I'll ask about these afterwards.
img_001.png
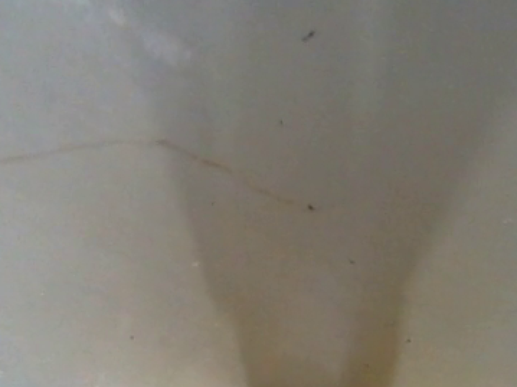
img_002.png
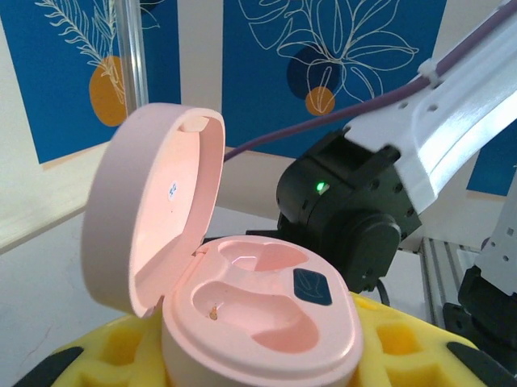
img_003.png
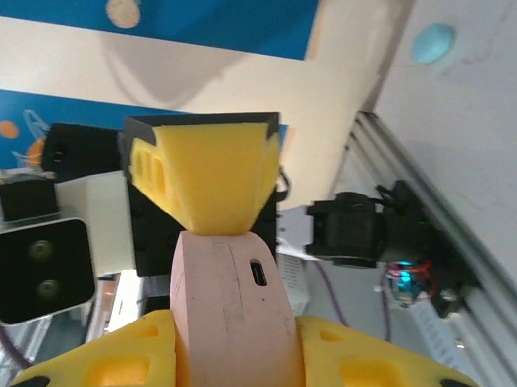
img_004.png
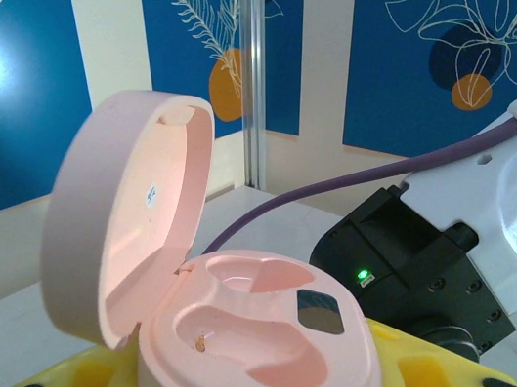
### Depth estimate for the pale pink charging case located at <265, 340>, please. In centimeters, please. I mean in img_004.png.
The depth is 6.4 centimetres.

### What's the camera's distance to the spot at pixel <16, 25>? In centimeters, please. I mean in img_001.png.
I'd estimate 5.8 centimetres.

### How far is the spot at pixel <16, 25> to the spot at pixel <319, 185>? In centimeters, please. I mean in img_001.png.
approx 3.5 centimetres

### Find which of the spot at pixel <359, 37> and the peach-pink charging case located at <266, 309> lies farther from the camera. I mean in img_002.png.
The spot at pixel <359, 37> is deeper.

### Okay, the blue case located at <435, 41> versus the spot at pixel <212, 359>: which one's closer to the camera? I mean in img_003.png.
Closer: the spot at pixel <212, 359>

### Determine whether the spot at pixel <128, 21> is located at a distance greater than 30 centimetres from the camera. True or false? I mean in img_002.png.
true

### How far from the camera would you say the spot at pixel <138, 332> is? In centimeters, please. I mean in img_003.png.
Depth: 7.8 centimetres.

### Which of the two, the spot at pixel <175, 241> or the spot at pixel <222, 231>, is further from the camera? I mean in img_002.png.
The farther one is the spot at pixel <222, 231>.

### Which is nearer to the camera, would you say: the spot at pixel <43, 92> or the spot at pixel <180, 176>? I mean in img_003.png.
the spot at pixel <180, 176>

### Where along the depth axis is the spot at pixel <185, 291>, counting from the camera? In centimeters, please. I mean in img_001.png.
The spot at pixel <185, 291> sits about 7.6 centimetres away.

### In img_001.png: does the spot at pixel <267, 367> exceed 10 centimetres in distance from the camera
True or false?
false

